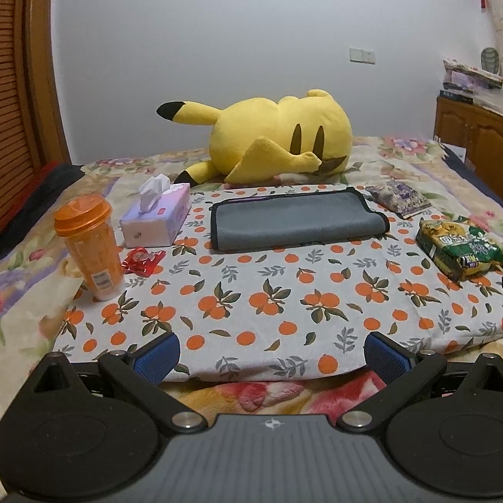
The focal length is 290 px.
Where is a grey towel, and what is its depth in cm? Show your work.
Location: (295, 222)
Edges: (210, 228), (377, 212)
Apparent span = sqrt((377 - 210)^2 + (228 - 212)^2) = 168 px
True span ≈ 29.7 cm
Distance from the camera = focal length * true span / apparent span = 290 * 29.7 / 168 = 51.3 cm
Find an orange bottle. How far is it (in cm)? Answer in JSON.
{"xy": [89, 247], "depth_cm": 30.6}
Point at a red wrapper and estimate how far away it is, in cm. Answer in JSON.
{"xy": [141, 259], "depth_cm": 41.5}
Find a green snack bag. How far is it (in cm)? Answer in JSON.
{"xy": [461, 247], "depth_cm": 38.4}
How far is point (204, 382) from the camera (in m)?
0.279
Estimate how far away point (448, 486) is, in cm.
3.3
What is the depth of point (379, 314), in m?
0.336
